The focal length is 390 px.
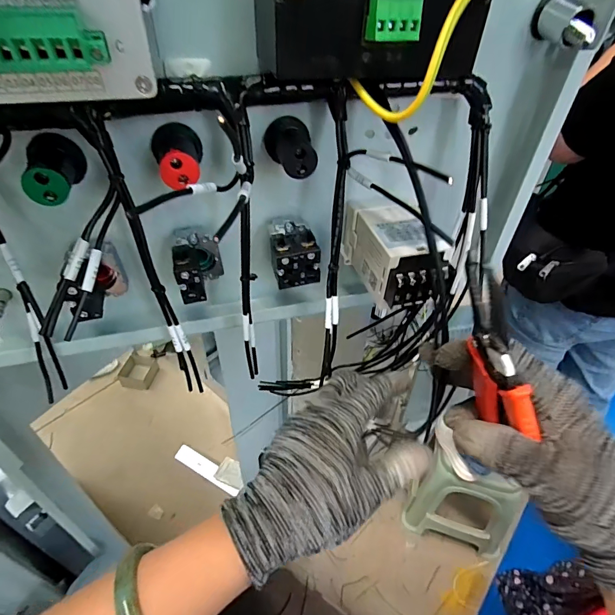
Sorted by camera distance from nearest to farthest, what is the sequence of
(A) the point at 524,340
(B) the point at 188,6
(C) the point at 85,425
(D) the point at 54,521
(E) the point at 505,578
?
(B) the point at 188,6, (D) the point at 54,521, (A) the point at 524,340, (E) the point at 505,578, (C) the point at 85,425

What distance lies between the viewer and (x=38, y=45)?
123 mm

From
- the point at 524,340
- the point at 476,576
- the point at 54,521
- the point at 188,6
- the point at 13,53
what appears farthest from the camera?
the point at 476,576

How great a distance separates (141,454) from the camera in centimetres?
195.9

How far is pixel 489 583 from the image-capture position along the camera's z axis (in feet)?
4.71

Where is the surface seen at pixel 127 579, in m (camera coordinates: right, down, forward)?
(-0.103, 0.156, 0.227)

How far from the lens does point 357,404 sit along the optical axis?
25.8cm

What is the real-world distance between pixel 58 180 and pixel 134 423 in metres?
2.06

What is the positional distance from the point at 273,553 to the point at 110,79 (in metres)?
0.24

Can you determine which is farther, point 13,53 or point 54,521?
point 54,521

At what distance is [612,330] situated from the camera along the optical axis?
80.0cm

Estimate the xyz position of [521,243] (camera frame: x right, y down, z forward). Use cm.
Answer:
(42.2, -12.5, 77.7)

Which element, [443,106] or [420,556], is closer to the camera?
[443,106]

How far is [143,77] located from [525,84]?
253 mm

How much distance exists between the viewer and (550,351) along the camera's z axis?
0.90m

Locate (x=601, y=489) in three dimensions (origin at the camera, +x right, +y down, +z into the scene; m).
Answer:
(0.141, 0.087, 0.189)

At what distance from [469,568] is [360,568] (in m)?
0.41

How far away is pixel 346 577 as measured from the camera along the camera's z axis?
1.48 metres

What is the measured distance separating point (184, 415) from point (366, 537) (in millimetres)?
1066

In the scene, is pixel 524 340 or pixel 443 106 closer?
pixel 443 106

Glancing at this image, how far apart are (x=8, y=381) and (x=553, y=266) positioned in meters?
0.81

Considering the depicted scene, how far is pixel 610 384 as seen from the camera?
3.155 ft

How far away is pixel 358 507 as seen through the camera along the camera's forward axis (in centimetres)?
23.2
